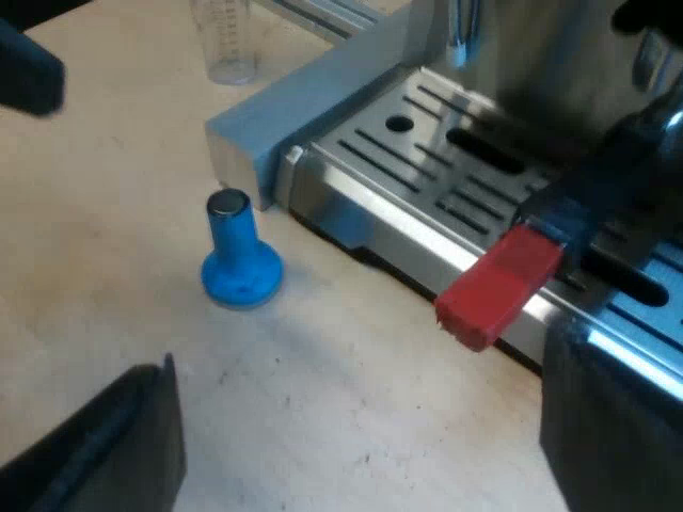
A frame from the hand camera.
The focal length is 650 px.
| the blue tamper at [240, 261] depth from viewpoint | 15.9 inches |
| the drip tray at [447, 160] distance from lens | 17.2 inches |
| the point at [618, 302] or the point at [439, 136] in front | the point at [618, 302] |
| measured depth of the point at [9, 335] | 16.1 inches |
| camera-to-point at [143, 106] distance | 22.3 inches |
